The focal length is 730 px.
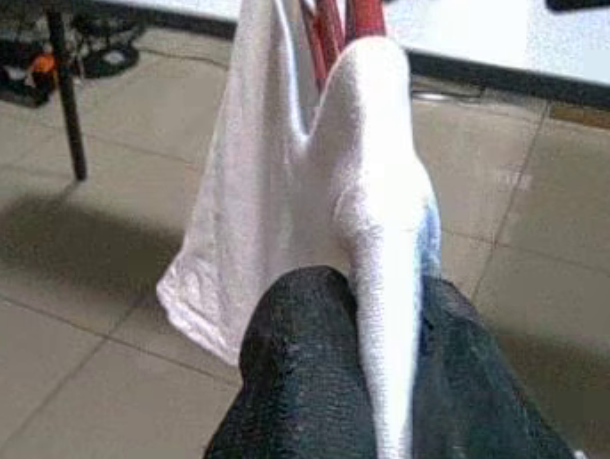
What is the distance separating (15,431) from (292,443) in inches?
44.33

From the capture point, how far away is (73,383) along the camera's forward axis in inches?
44.55

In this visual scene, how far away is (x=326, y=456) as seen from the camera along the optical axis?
0.195 feet

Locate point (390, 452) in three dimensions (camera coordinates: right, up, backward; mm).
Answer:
(8, -21, -66)

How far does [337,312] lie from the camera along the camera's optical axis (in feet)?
0.245

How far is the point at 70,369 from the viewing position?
1.154m

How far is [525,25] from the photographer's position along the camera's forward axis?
19.92 inches

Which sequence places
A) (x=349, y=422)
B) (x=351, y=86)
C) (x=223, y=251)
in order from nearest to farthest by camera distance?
(x=349, y=422) → (x=351, y=86) → (x=223, y=251)

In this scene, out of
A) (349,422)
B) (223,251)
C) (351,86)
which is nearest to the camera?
(349,422)

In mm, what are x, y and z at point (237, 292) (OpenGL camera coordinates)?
(-19, -18, -199)

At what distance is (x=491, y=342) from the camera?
0.072 metres

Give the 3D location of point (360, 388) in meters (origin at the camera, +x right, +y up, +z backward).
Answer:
(0.005, -0.015, -0.067)

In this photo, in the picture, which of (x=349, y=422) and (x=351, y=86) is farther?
(x=351, y=86)

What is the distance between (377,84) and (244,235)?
0.106m

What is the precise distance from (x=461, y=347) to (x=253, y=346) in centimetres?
2.1

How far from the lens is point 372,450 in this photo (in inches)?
2.45

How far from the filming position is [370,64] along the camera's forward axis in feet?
0.308

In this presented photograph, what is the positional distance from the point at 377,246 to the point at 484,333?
1.4 cm

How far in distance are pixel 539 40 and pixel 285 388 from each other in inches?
18.66

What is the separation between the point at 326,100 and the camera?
10.3cm

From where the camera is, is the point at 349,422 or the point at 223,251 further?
the point at 223,251
